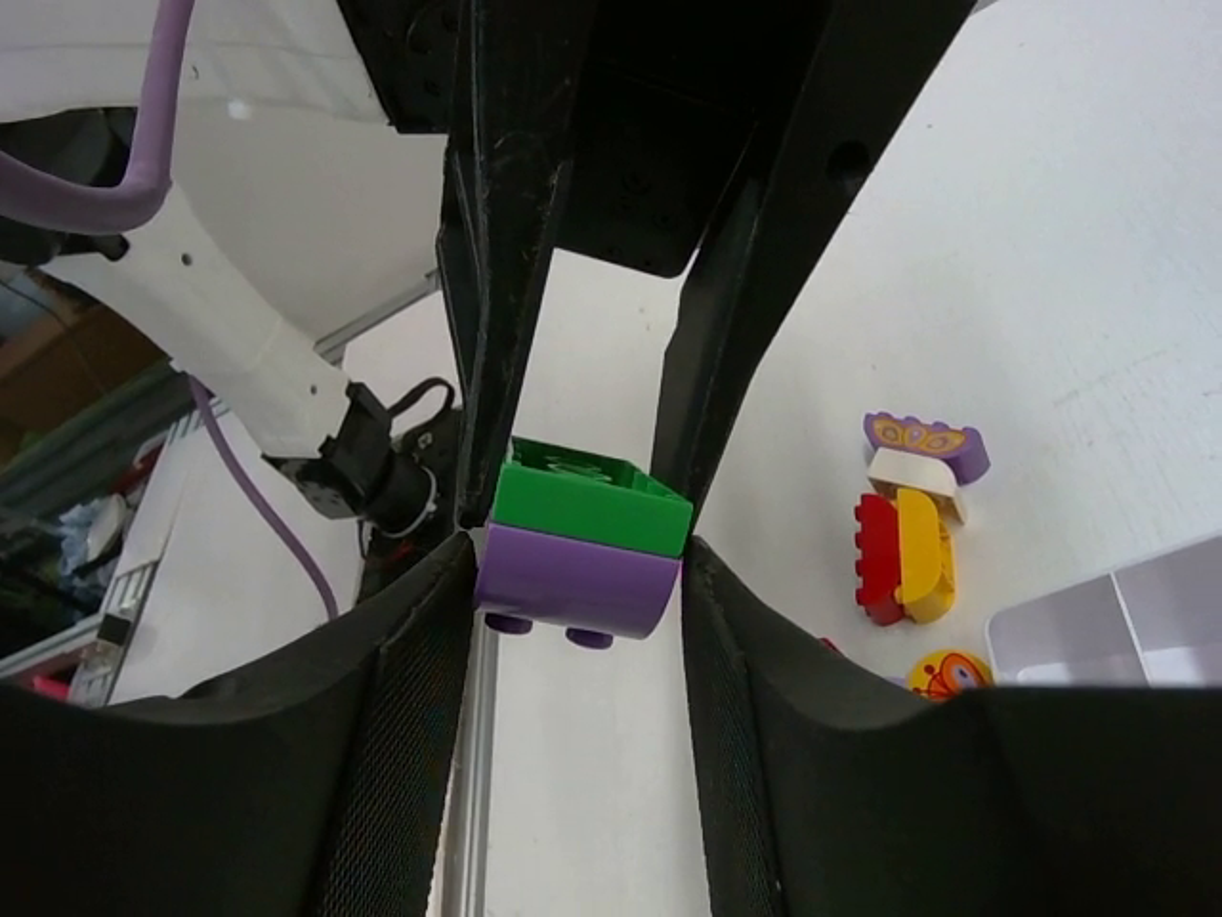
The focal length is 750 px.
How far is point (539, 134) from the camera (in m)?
0.12
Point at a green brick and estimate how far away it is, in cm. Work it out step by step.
Pixel: (554, 488)
Edges: (498, 479), (689, 517)
Size in the image = sqrt((689 - 498)^2 + (517 - 479)^2) = 195 px
Real size ≈ 3.1 cm
Depth = focal length * real size / size in the image = 750 * 3.1 / 195 = 11.9 cm
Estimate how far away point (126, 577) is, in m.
0.91
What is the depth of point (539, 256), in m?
0.13
